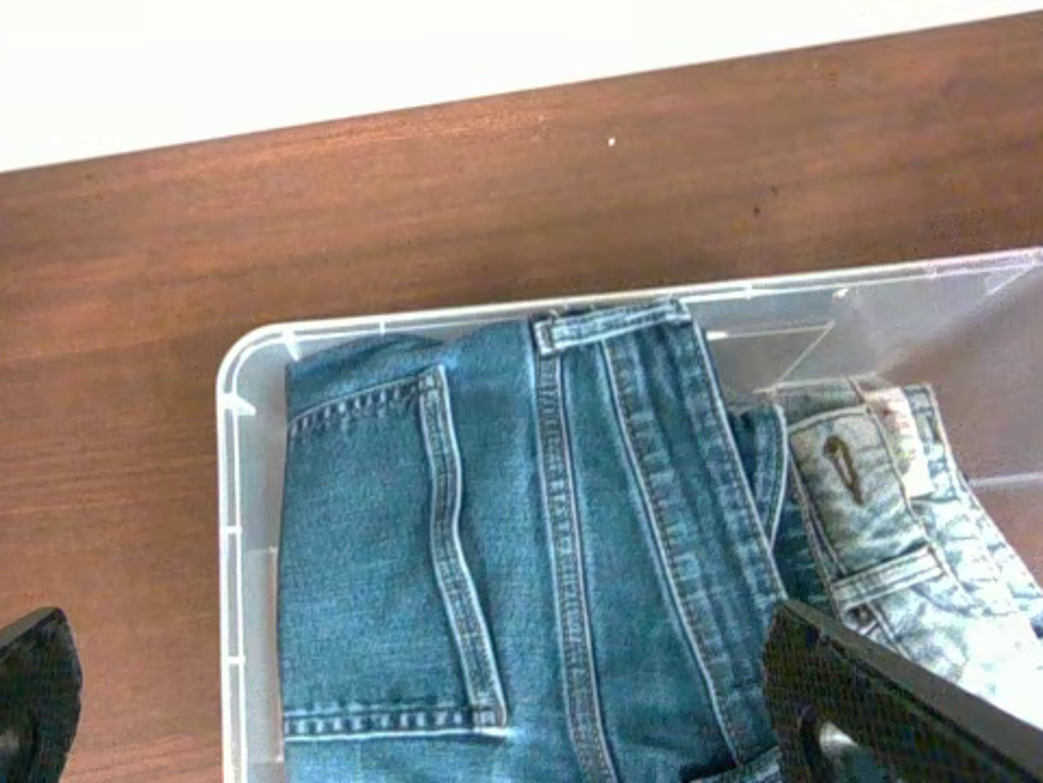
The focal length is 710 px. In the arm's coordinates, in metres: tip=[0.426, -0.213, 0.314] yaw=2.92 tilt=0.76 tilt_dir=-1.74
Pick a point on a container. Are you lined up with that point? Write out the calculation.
Container: pixel (991, 325)
Spot straight below the gripper: (442, 624)
Gap right in the image: about 0.269 m
Gap up in the image: about 0.142 m
Image right, in the arm's axes = (cos(yaw), sin(yaw)) = (cos(2.92), sin(2.92)) = (-0.976, 0.220)
Image up, in the arm's axes = (-sin(yaw), cos(yaw)) = (-0.220, -0.976)
Move = gap right * image right + gap up * image up = 0.269 * (-0.976, 0.220) + 0.142 * (-0.220, -0.976) = (-0.294, -0.079) m
Goal = tip + move = (0.426, -0.213) + (-0.294, -0.079) = (0.132, -0.292) m
Distance to move = sqrt((-0.294)^2 + (-0.079)^2) = 0.304 m
Lined up (within 0.02 m)? 0.304 >= 0.02, so no
